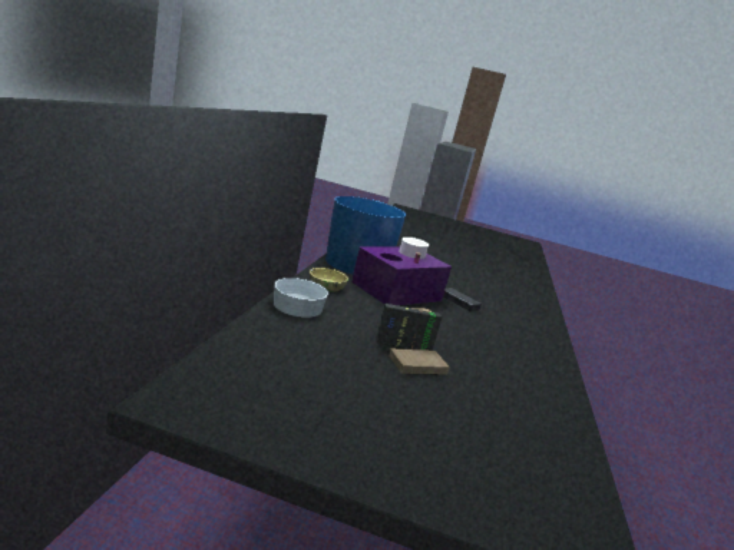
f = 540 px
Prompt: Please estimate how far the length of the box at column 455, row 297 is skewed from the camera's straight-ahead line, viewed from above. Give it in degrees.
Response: 46°

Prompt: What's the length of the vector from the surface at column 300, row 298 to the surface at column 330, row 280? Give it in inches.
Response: 7.8 in

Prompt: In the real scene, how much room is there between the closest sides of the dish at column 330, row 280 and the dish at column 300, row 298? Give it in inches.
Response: 1.9 in

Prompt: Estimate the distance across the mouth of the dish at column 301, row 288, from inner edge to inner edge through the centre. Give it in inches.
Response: 3.4 in

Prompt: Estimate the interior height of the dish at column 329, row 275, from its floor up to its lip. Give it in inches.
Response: 0.7 in

